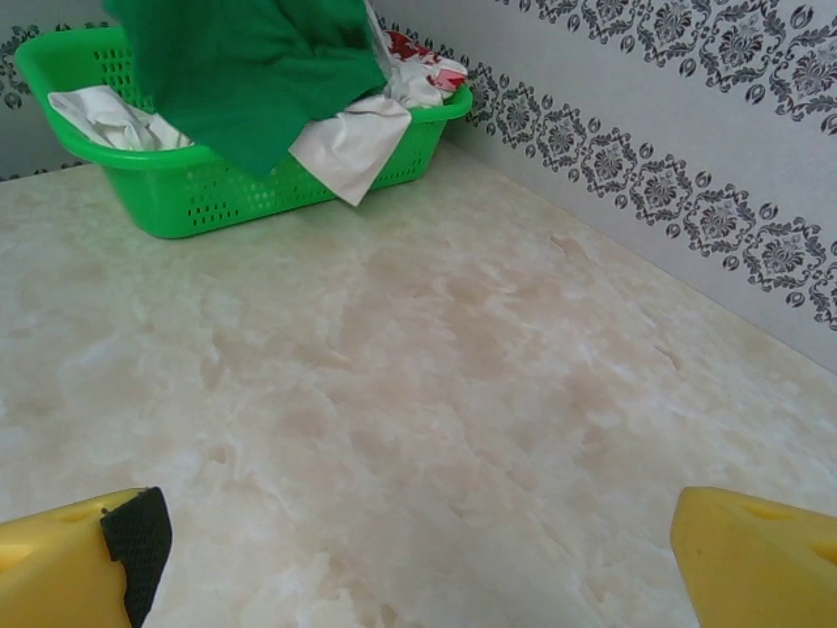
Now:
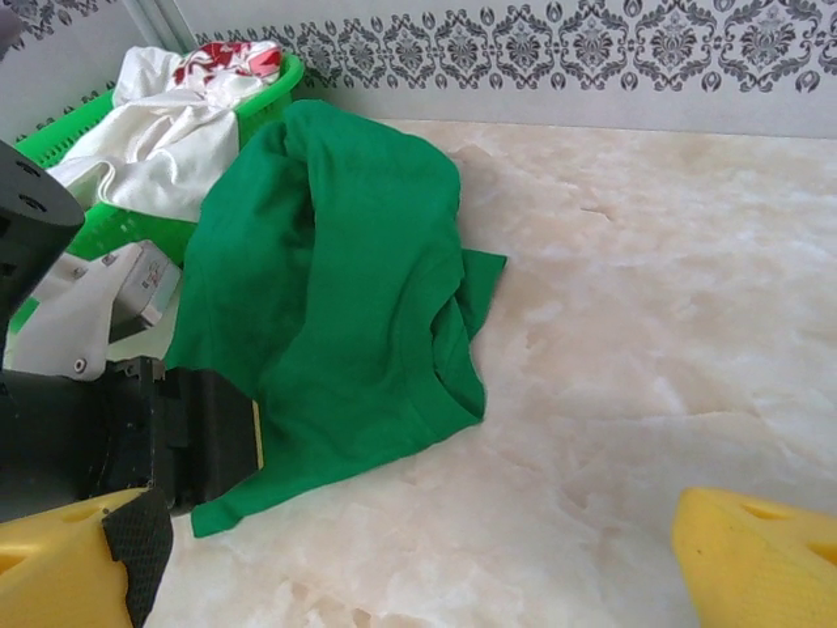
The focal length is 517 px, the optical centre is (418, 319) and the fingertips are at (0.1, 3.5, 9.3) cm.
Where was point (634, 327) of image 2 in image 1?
[674, 470]
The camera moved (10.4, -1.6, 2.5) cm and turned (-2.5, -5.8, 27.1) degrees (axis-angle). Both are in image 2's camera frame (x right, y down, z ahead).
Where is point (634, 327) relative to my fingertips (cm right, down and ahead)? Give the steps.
In image 1: (674, 470)
Lens distortion: small
Corrected for the turn = (674, 470) rotated by (2.5, 5.8, -27.1) degrees = (778, 303)
Disparity in x = 778 - 634 = 144 px
Pixels from centre = 778 - 418 = 360 px
Depth = (focal length * move right - pixels from centre * move ahead) / disparity = (517 * 10.4 - 360 * 2.5) / 144 = (5376.8 - 900) / 144 = 4476.8 / 144 = 31.1 cm
Right of the camera = (x - centre x) * depth / focal length = (634 - 418) * 31.1 / 517 = 13.0 cm
Down from the camera = (y - centre y) * depth / focal length = (327 - 319) * 31.1 / 517 = 0.5 cm
Offset = (right, down, depth) - fingertips = (13.0, 0.5, 31.1) - (0.1, 3.5, 9.3) = (12.9, -3.0, 21.8) cm
Between the fingers? no
